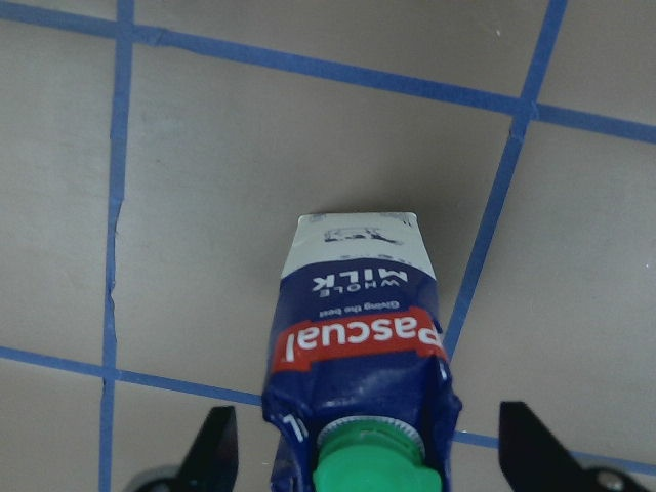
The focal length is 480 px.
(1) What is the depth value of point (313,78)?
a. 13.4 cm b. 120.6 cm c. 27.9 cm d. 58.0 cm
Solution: c.
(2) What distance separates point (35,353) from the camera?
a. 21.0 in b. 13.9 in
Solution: b.
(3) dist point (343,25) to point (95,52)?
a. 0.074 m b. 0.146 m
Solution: b.
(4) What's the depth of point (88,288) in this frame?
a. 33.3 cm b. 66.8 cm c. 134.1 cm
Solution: a.
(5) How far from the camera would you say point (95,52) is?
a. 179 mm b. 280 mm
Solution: b.
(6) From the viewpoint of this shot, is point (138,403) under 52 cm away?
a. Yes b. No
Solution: a.
